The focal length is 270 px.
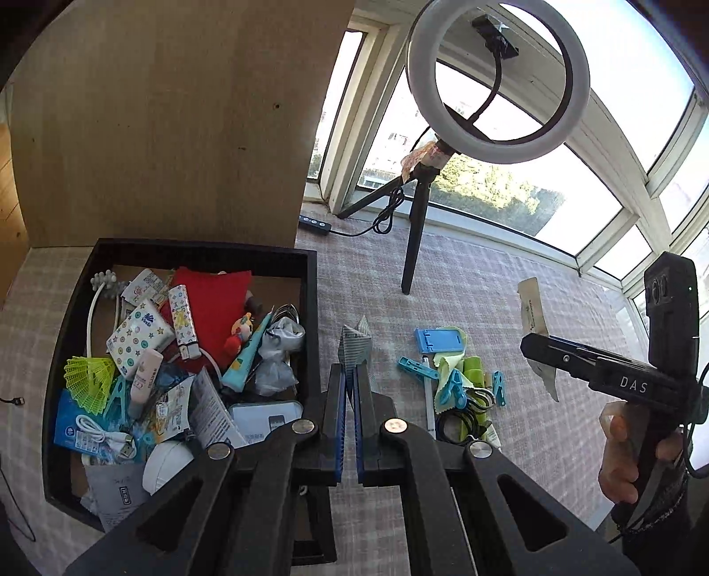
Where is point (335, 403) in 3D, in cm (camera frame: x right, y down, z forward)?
(-0.5, 3.6, 9.1)

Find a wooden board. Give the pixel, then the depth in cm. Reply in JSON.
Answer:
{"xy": [169, 124], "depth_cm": 21.1}

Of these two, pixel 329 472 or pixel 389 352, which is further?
pixel 389 352

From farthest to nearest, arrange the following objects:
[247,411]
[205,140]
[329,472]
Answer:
1. [205,140]
2. [247,411]
3. [329,472]

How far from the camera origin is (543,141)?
0.248m

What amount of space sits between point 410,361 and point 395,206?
0.213m

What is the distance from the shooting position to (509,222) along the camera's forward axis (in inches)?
23.25

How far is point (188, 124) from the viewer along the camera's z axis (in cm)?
21.9

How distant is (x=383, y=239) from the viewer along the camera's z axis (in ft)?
1.519

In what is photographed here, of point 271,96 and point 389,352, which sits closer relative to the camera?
point 271,96

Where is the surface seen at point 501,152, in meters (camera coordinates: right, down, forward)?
(0.196, -0.191, 0.273)

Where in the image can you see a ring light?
(499, 80)

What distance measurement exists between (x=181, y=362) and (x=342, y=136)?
36.7cm

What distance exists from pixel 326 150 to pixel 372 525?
1.738ft

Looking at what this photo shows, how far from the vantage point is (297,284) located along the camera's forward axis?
35.8 cm

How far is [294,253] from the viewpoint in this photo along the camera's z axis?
328mm

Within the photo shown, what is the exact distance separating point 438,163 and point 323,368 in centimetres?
29.0

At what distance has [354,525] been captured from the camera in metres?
0.217

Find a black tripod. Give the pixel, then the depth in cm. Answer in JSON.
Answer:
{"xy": [414, 231], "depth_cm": 36.3}

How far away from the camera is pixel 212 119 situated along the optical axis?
22.4cm
